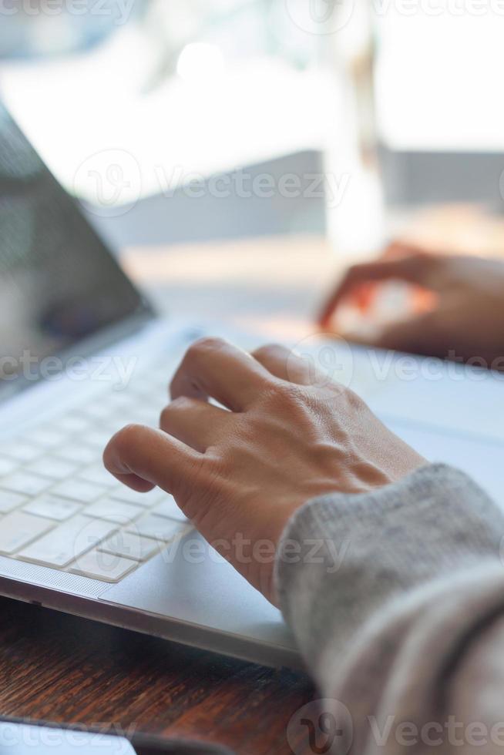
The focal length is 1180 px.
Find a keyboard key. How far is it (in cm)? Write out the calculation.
Position in the image: (68, 541)
Edges: (20, 558), (115, 525)
Size in the image = sqrt((115 - 20)^2 + (558 - 525)^2) = 101 px
Physical size ≈ 3.7 cm
Depth = focal length * physical size / size in the image = 1180 * 3.7 / 101 = 43.2 cm
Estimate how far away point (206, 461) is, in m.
0.430
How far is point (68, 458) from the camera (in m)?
0.489
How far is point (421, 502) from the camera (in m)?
0.382
